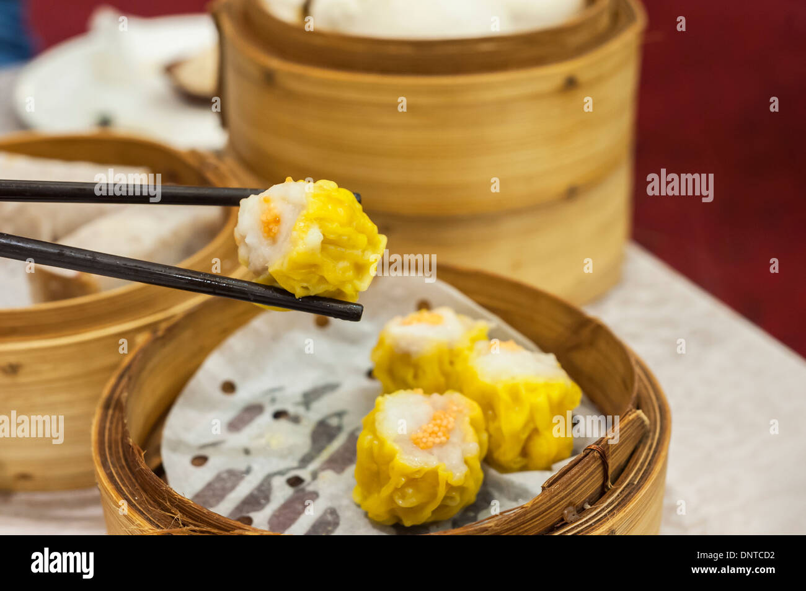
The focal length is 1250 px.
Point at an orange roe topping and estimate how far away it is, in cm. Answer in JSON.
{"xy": [436, 428], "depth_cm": 36.5}
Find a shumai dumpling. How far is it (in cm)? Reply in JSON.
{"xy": [419, 457], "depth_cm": 35.9}
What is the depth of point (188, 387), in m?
0.413
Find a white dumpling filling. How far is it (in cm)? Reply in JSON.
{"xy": [413, 421], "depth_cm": 36.9}
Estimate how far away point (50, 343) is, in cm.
40.0
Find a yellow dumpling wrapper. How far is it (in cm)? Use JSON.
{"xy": [309, 240], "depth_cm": 32.9}
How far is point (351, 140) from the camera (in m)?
0.471
